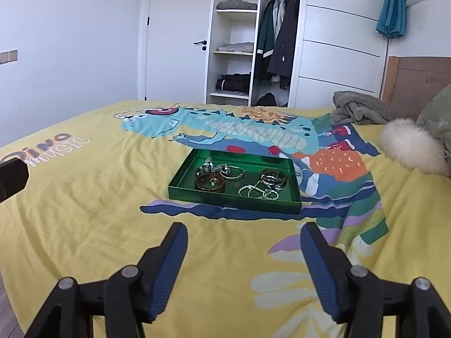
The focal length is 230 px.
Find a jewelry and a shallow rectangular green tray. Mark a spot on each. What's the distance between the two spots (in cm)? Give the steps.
Jewelry: pixel (213, 183), depth ≈ 58.2 cm
Shallow rectangular green tray: pixel (254, 166), depth ≈ 68.4 cm
Gap in the image plane ≈ 11.8 cm
Depth gap = 68.4 - 58.2 = 10.2 cm
Straight-line distance = sqrt(gap in the image plane^2 + depth gap^2) = sqrt(11.8^2 + 10.2^2) = 15.6 cm
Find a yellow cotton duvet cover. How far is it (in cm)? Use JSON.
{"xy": [244, 328], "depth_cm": 25.6}
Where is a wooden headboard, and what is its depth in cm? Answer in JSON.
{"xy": [412, 79], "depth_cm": 98.2}
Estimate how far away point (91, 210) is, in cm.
42.9
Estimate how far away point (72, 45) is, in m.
1.478
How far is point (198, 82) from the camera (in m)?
2.450
